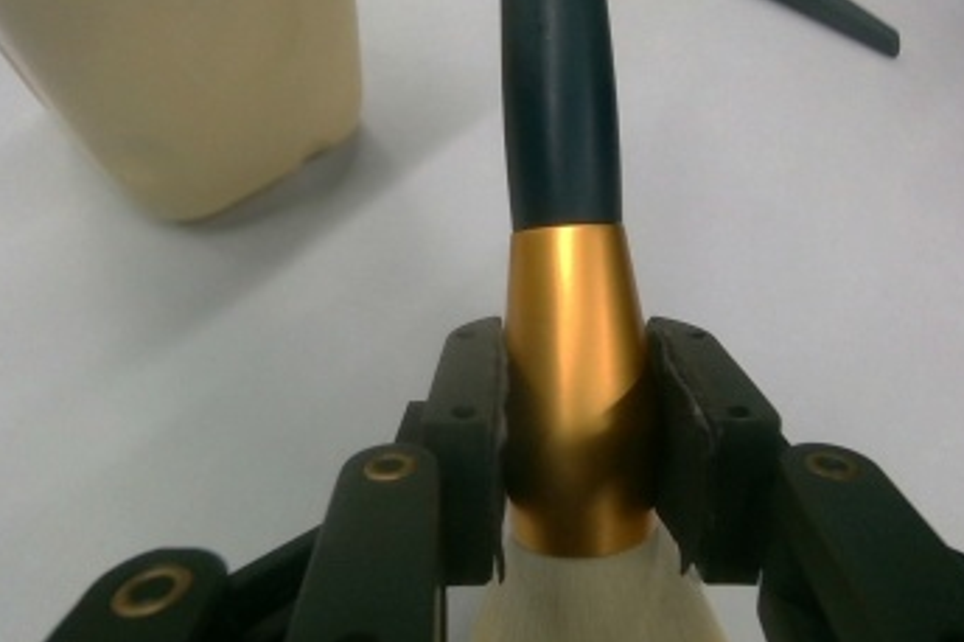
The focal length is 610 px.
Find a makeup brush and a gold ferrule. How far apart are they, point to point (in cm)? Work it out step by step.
Makeup brush: at (595, 604), depth ≈ 7.4 cm
Gold ferrule: at (578, 458), depth ≈ 7.5 cm
Offset in the image plane ≈ 1.8 cm
Depth offset = 7.5 - 7.4 = 0.1 cm
Distance = √(offset in the image plane² + depth offset²) = √(1.8² + 0.1²) = 1.8 cm
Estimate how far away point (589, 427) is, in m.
0.075
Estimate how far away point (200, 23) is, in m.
0.136
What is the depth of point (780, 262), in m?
0.219
